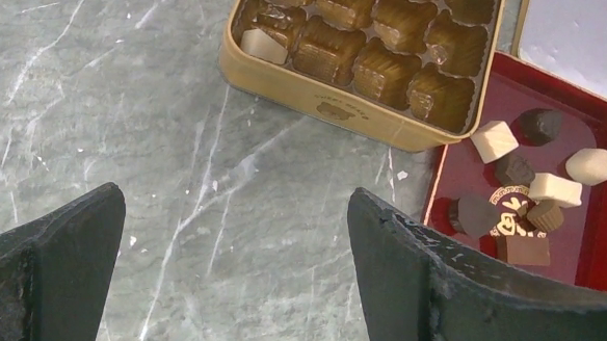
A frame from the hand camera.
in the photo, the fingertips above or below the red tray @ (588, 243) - Above
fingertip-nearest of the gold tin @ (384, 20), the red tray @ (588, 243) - The gold tin
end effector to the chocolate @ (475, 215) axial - 86 mm
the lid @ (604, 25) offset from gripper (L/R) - 329 mm right
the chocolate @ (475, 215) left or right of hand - Right
